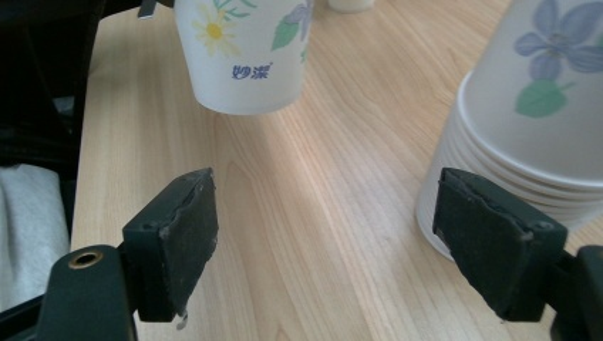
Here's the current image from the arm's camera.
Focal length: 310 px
Question: Could you estimate how far the spot at pixel (451, 39) is from the camera?
Answer: Estimated at 29.9 centimeters.

Question: Could you work out the distance between the spot at pixel (470, 266) and the spot at pixel (256, 284)?
Answer: They're about 13.7 centimeters apart.

Question: For this image, is the camera closer to the spot at pixel (415, 198) or not, when compared with the spot at pixel (61, 138)? (Y/N)
Answer: Y

Question: which one is more distant the spot at pixel (231, 182) or the spot at pixel (231, 300)
Answer: The spot at pixel (231, 182) is further.

Question: How far away does the spot at pixel (256, 284) sit from the point where this was shot?
Answer: 18.9 centimeters from the camera.

Question: Less than 4 centimeters between the lens and the spot at pixel (470, 266)? (Y/N)
Answer: N

